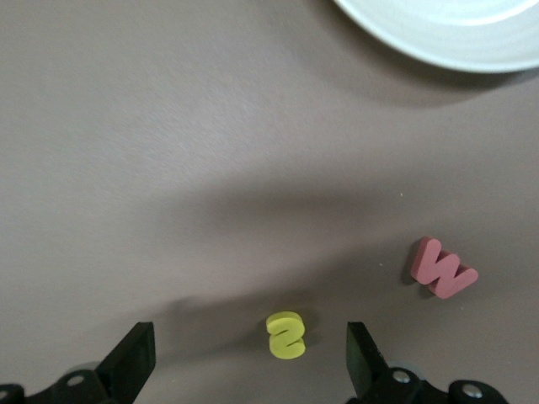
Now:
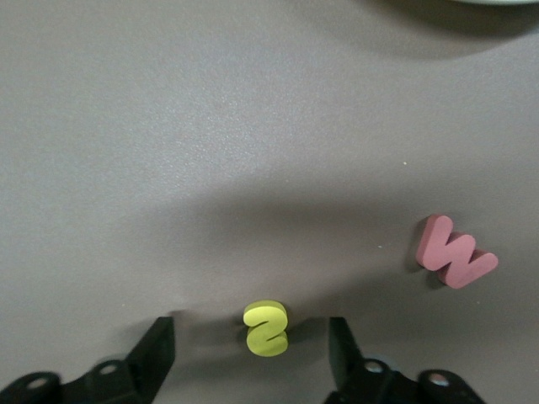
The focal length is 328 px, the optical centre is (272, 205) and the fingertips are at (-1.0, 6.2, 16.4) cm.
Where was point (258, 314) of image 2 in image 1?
[279, 324]
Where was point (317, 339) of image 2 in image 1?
[330, 342]
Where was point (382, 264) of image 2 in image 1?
[383, 279]
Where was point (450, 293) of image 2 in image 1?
[440, 302]
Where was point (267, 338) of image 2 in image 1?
[287, 344]
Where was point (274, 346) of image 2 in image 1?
[293, 350]
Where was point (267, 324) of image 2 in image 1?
[287, 332]
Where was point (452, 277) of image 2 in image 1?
[441, 289]
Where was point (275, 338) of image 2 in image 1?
[294, 344]
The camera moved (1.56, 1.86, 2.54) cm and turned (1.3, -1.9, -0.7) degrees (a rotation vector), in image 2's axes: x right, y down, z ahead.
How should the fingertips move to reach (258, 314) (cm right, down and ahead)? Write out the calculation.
In image 1: (279, 324)
Lens distortion: small
With the camera's turn undone = (279, 324) rotated by (-1.3, 1.9, 0.7) degrees = (288, 333)
Shift in x = 288 - 258 = 30 px
Pixels from centre = 288 - 272 = 16 px
Depth = (focal length * move right - pixels from centre * move ahead) / shift = (328 * 1.56 - 16 * 2.54) / 30 = (511.68 - 40.64) / 30 = 471.04 / 30 = 15.7 cm
Right of the camera = (x - centre x) * depth / focal length = (258 - 272) * 15.7 / 328 = -0.7 cm
Down from the camera = (y - centre y) * depth / focal length = (314 - 205) * 15.7 / 328 = 5.2 cm
From the fingertips = (right, down, depth) - fingertips = (-0.7, 5.2, 15.7) - (-1.0, 6.2, 16.4) = (0.3, -1.0, -0.7) cm
Between the fingers? maybe
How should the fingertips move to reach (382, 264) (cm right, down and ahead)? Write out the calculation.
In image 1: (383, 279)
Lens distortion: small
With the camera's turn undone = (383, 279) rotated by (-1.3, 1.9, 0.7) degrees = (395, 289)
Shift in y = 289 - 264 = 25 px
Pixels from centre = 289 - 205 = 84 px
Depth = (focal length * move down - pixels from centre * move ahead) / shift = (328 * 1.86 - 84 * 2.54) / 25 = (610.08 - 213.36) / 25 = 396.72 / 25 = 15.9 cm
Right of the camera = (x - centre x) * depth / focal length = (382 - 272) * 15.9 / 328 = 5.3 cm
Down from the camera = (y - centre y) * depth / focal length = (264 - 205) * 15.9 / 328 = 2.9 cm
From the fingertips = (right, down, depth) - fingertips = (5.3, 2.9, 15.9) - (-1.0, 6.2, 16.4) = (6.3, -3.3, -0.5) cm
Between the fingers? no
